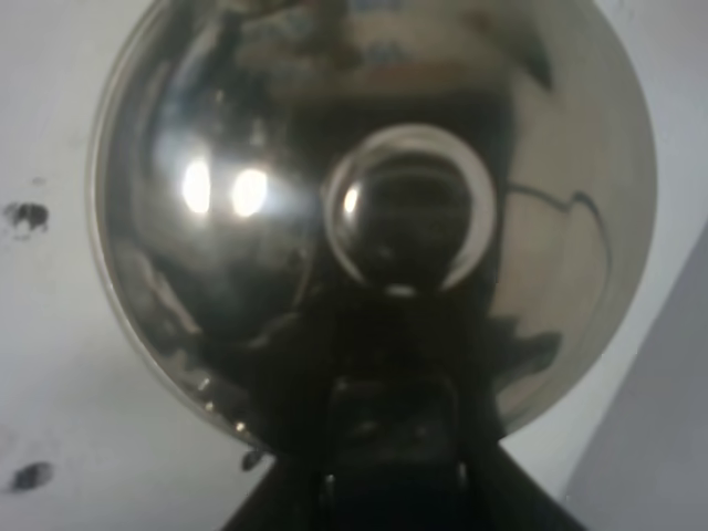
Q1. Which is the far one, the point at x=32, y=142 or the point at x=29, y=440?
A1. point at x=29, y=440

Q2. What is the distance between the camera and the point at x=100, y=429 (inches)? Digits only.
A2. 8.2

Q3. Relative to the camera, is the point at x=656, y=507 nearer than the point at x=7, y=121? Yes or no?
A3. No

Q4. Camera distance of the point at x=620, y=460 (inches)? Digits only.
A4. 13.9

